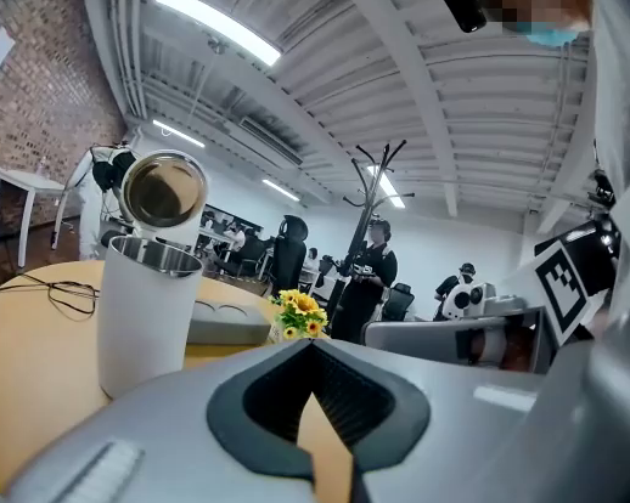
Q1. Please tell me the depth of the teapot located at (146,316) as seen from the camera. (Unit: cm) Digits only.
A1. 14.9

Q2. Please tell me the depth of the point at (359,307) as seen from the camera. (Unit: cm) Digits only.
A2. 174.5

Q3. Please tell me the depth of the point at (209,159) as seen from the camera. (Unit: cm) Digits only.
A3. 400.7

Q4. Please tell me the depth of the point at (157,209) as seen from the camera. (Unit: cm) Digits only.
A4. 22.1

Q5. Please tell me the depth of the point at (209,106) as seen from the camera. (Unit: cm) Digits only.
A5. 246.3

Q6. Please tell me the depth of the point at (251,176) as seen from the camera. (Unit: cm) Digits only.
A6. 457.7

